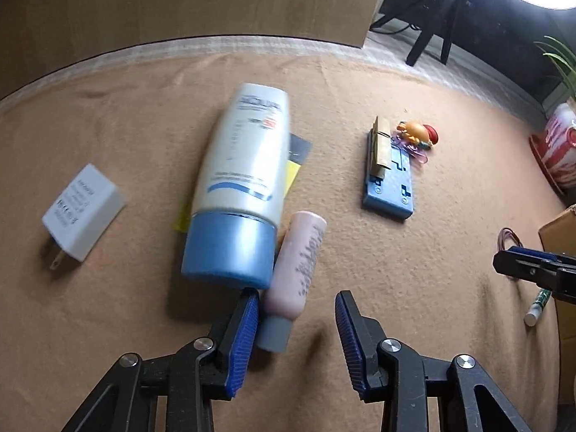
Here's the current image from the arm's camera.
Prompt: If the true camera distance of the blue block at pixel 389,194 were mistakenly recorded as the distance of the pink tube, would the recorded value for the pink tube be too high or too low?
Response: Too high.

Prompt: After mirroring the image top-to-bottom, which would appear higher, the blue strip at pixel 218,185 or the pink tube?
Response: The pink tube.

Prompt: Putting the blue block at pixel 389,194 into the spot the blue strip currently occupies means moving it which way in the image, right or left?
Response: Left.

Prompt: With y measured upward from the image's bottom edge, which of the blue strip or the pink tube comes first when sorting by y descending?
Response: The blue strip.

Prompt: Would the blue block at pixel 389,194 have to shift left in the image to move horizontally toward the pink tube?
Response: Yes.

